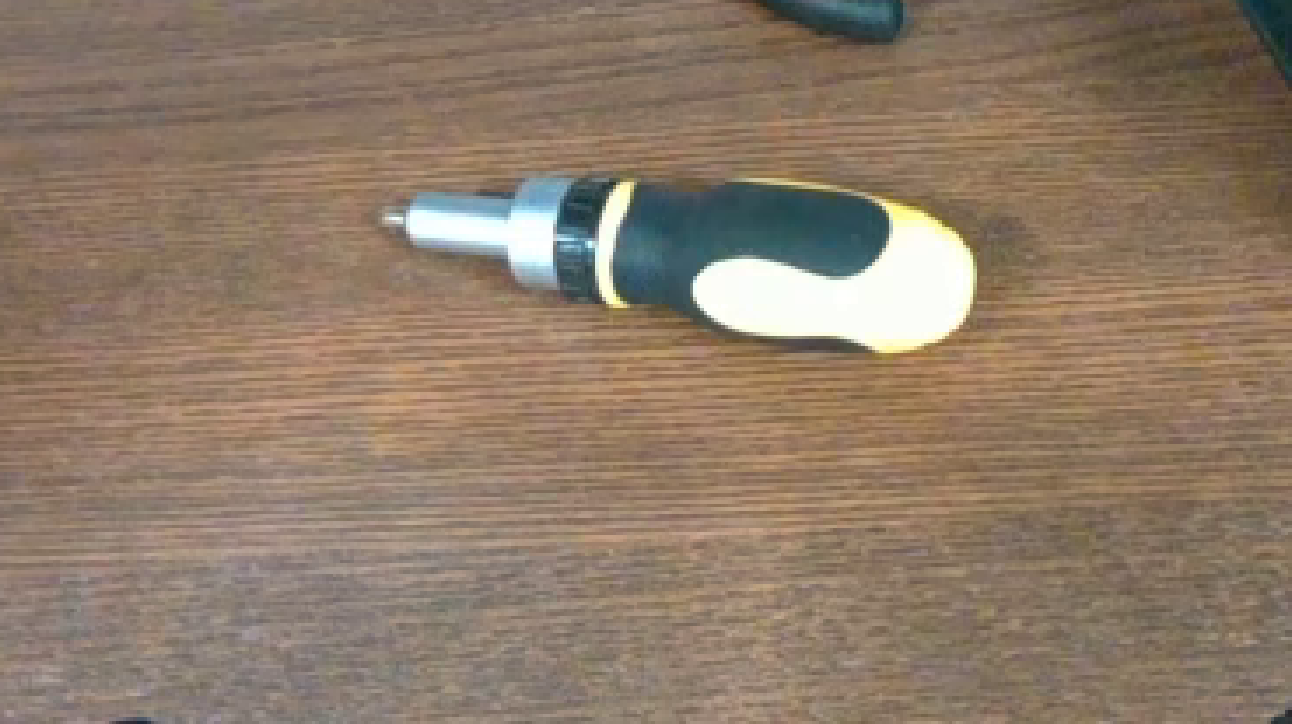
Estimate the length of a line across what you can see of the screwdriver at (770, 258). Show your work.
Physical size ≈ 11.0 cm
Opposite edges: (422, 195), (970, 294)
Size in the image = sqrt((970 - 422)^2 + (294 - 195)^2) = 557 px
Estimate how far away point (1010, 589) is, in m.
0.197
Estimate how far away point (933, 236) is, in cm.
19.8
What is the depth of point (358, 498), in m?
0.212
